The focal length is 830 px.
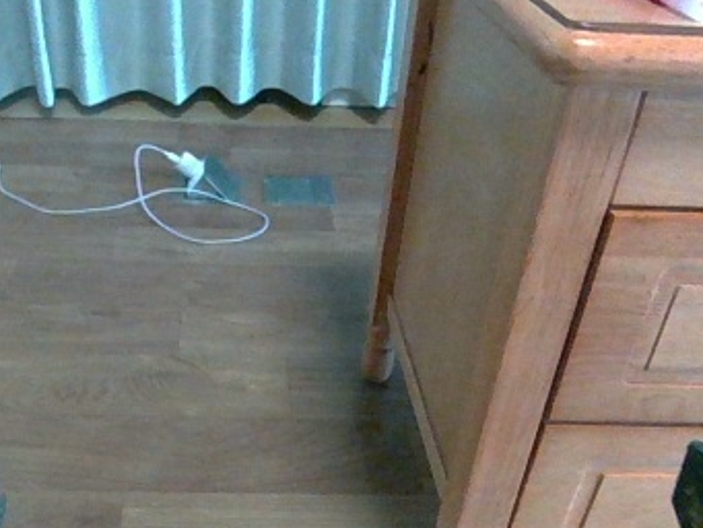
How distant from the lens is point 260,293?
1.121m

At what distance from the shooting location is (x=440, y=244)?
676 millimetres

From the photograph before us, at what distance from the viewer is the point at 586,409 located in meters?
0.530

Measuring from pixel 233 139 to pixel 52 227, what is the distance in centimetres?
47.0

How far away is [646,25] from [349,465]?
56.7 centimetres

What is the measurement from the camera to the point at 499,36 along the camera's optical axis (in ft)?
1.730

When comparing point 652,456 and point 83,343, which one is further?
point 83,343

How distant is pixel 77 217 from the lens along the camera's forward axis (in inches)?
49.31

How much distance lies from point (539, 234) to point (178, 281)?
2.458ft

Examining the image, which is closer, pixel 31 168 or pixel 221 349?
pixel 221 349

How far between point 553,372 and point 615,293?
0.060m

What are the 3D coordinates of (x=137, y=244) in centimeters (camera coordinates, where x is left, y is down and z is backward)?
(32.0, -2.9, -120.3)

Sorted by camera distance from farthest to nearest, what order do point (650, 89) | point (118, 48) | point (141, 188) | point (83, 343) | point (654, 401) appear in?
point (118, 48) → point (141, 188) → point (83, 343) → point (654, 401) → point (650, 89)

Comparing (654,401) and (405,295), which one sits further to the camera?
(405,295)

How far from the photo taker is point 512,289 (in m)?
0.485

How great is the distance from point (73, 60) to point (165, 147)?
25.8 cm

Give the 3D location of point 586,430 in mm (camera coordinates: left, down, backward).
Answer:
(-148, 106, -540)

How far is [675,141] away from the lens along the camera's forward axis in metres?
0.439

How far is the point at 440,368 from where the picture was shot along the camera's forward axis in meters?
0.667

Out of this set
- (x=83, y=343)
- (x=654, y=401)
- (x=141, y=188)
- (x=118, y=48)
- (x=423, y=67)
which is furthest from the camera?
(x=118, y=48)

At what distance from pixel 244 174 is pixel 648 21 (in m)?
1.091

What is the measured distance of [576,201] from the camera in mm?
449

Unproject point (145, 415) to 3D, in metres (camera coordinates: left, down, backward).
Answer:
(0.228, 0.168, -0.883)
